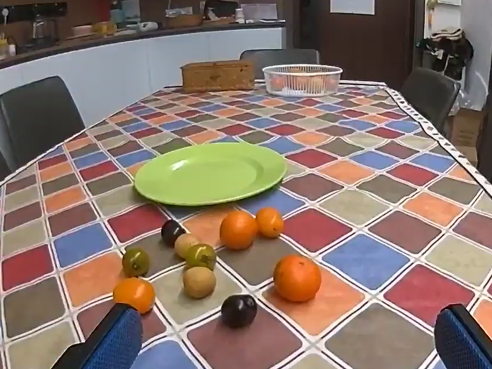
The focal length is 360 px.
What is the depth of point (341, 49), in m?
2.459
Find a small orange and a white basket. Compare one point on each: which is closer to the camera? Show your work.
Small orange: at (298, 277), depth ≈ 27.9 cm
White basket: at (282, 79), depth ≈ 105.4 cm
Comparison: 27.9 < 105.4
Answer: small orange
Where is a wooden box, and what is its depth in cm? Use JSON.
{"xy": [227, 74], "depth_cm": 114.9}
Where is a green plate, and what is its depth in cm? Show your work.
Pixel: (208, 173)
Edges: (135, 184), (284, 163)
Apparent size = sqrt((284 - 135)^2 + (184 - 163)^2) = 150 px
True size ≈ 21.4 cm
Distance from the camera = focal length * true size / apparent size = 360 * 21.4 / 150 = 51.4 cm
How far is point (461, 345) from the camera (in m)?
0.086
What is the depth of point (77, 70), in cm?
135.9
